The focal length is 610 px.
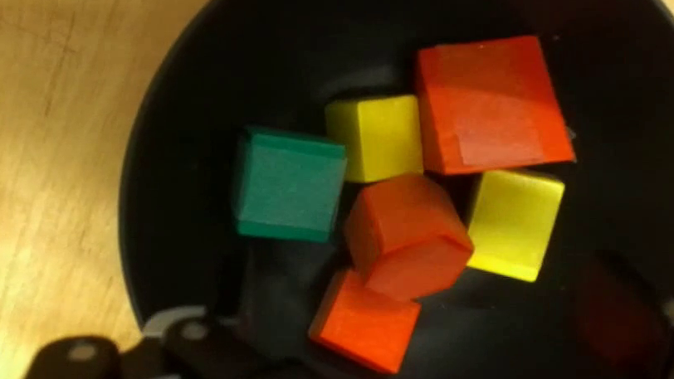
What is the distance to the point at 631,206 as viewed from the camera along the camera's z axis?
8.12 inches

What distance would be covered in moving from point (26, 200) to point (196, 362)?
0.152 m

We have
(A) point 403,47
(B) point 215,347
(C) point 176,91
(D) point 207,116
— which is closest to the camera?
(B) point 215,347

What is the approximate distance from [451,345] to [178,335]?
5.62 inches

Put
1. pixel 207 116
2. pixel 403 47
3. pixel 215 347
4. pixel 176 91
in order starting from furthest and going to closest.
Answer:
1. pixel 403 47
2. pixel 207 116
3. pixel 176 91
4. pixel 215 347

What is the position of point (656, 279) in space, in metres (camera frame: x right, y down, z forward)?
(0.103, 0.029, 0.200)

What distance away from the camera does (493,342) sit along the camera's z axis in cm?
22.7

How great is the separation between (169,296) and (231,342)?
0.077 metres

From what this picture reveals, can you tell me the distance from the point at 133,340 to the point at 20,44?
117 mm

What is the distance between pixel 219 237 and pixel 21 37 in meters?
0.098

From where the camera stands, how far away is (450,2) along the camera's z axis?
19.3 centimetres

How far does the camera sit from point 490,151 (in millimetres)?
188

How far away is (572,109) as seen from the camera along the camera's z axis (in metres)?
0.209

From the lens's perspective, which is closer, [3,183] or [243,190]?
[243,190]

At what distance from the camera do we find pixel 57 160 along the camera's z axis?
0.220 metres

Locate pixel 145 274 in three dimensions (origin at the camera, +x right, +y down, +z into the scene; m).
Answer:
(-0.055, 0.025, 0.171)

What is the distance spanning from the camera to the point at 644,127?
194 mm

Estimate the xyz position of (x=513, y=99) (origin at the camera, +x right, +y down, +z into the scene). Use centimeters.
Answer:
(5.4, -2.8, 19.3)

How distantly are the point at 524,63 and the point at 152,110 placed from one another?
4.51 inches

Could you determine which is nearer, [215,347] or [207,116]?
[215,347]

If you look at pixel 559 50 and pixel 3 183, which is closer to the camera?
pixel 559 50

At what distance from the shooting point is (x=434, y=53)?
19.8cm

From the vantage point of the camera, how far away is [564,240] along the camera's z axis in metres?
0.226
